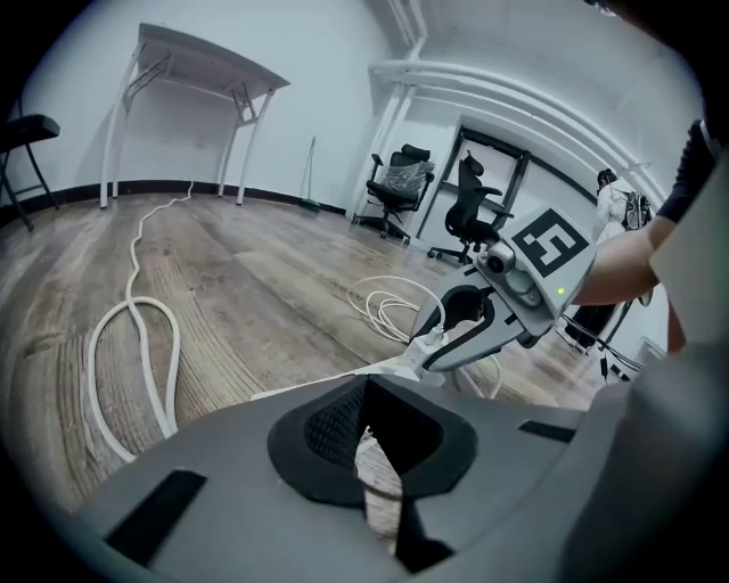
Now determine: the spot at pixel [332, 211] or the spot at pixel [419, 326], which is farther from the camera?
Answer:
The spot at pixel [332, 211]
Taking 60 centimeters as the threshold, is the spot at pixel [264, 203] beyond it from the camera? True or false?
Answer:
True
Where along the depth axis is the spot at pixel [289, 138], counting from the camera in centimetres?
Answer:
Roughly 121.6 centimeters
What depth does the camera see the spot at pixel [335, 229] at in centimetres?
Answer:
Roughly 106.6 centimeters
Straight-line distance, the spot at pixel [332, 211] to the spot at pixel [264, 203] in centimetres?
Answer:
Roughly 121.2 centimeters
